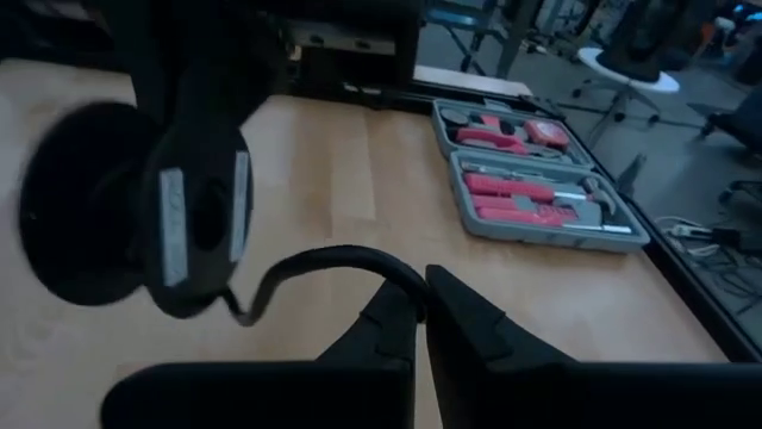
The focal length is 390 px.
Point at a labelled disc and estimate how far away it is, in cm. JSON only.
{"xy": [75, 213], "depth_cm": 10.7}
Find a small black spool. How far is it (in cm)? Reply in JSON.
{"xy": [104, 224], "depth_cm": 11.3}
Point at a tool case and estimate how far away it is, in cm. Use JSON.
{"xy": [538, 138], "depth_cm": 51.6}
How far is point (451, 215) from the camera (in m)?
0.398
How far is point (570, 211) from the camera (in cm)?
41.6
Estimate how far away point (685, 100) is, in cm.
360.4
